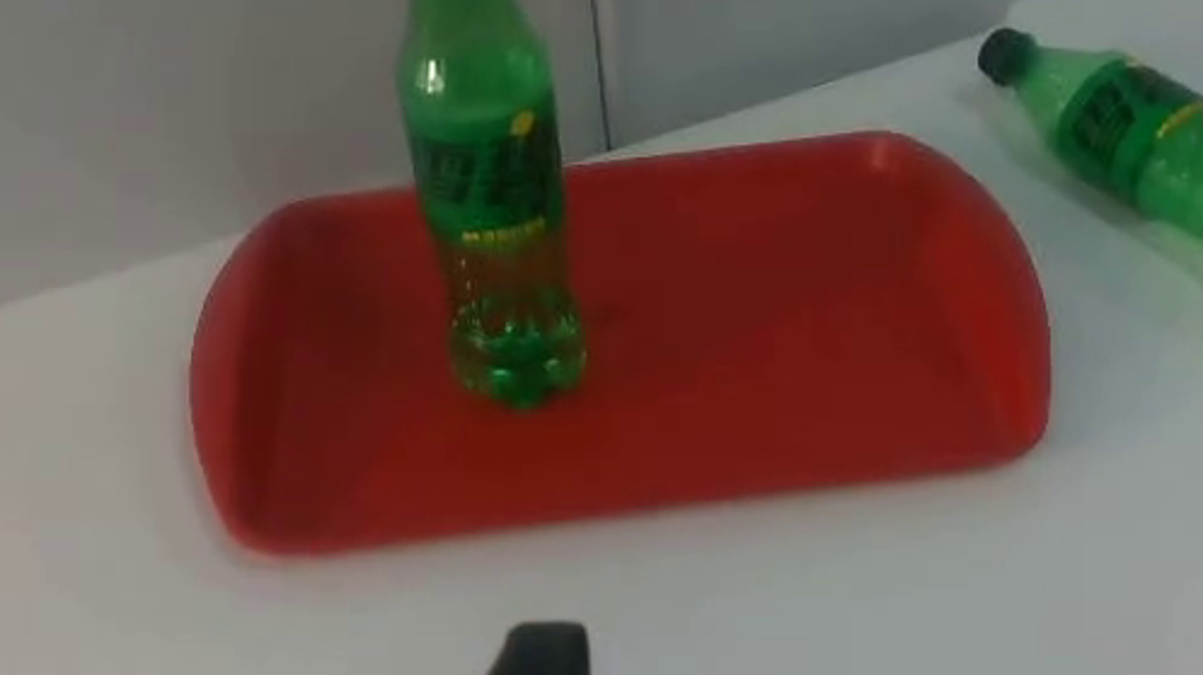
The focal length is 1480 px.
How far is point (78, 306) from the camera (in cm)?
76.2
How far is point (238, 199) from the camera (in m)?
0.792
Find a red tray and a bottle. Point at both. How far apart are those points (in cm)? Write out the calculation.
Red tray: at (816, 313), depth ≈ 71.0 cm
Bottle: at (1170, 153), depth ≈ 71.7 cm
Difference in the image plane ≈ 18.6 cm
Depth difference = 71.7 − 71.0 = 0.7 cm
Total distance = √(difference in the image plane² + depth difference²) = √(18.6² + 0.7²) = 18.6 cm
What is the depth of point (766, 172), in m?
0.792
